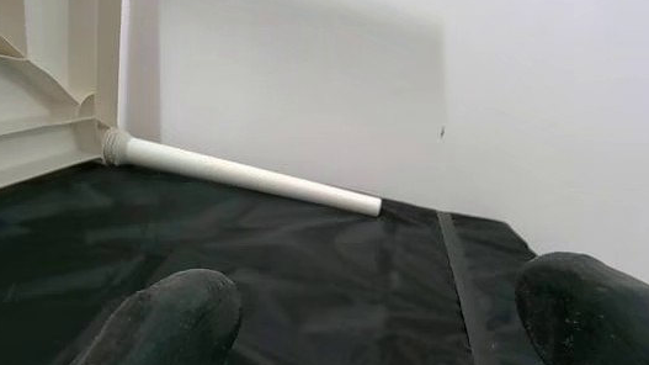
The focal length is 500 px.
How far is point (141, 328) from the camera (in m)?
0.070
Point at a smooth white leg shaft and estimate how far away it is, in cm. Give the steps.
Position in the image: (122, 148)
Edges: (104, 144), (377, 215)
Span in pixels = √((377 - 104)² + (215 - 144)²) = 282 px
Actual span ≈ 38.4 cm
Distance from the camera = focal length × actual span / span in pixels = 500 × 38.4 / 282 = 68.1 cm
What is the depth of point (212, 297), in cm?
8.5
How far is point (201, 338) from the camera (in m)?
0.079
